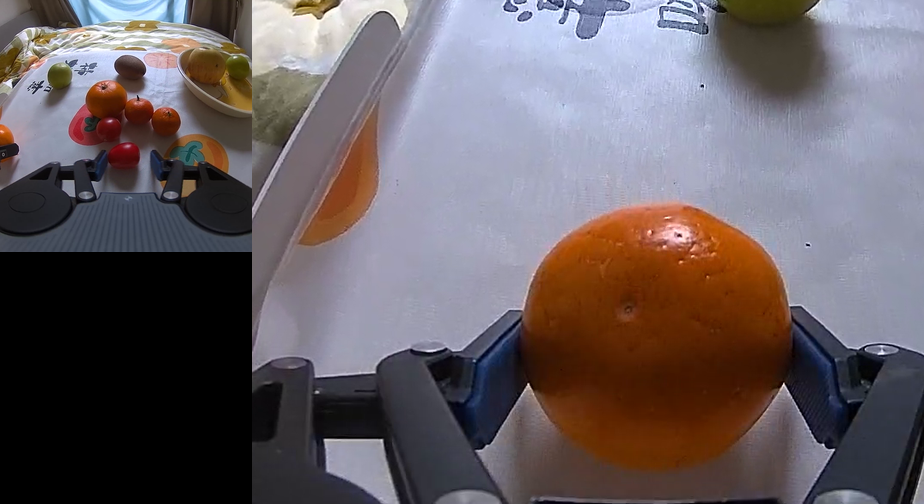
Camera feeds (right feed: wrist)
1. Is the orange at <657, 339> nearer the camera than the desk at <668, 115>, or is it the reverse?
the orange
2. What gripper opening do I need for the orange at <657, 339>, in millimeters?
54 mm
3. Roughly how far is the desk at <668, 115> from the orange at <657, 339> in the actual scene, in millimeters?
125 mm
